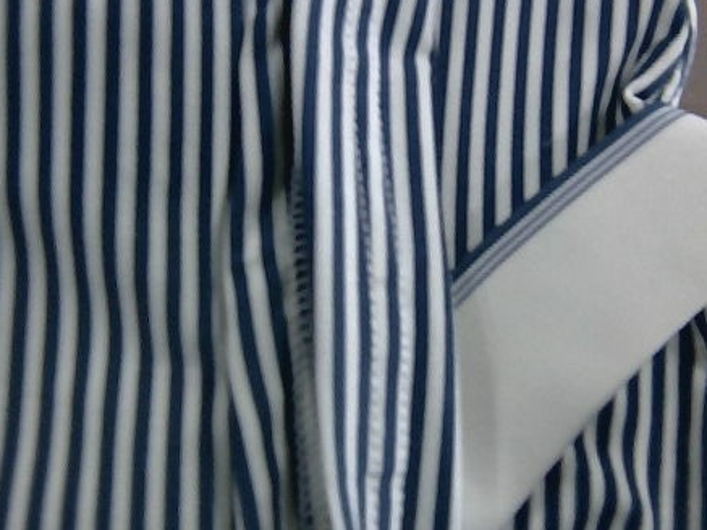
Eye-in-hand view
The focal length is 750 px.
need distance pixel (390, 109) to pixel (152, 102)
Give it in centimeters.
~5 centimeters.
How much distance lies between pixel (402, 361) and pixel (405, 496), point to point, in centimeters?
~3 centimeters.
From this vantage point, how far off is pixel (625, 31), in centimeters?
~16 centimeters.
